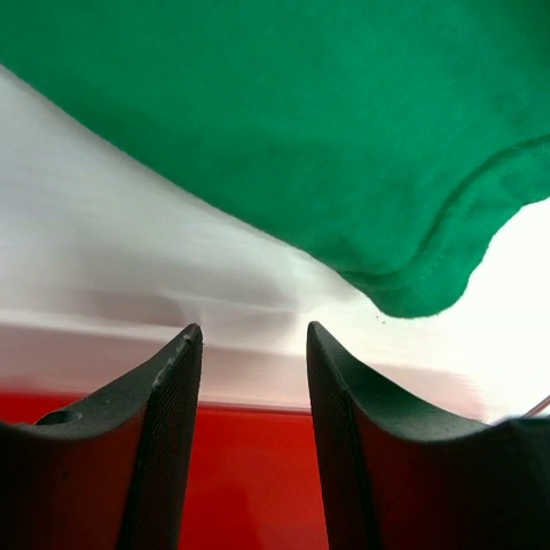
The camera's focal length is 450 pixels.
Does the end effector have to travel left to line up with the green hem seen at (435, 289)? No.
Report the depth value at the green hem seen at (435, 289). Its depth is about 14.0 cm.
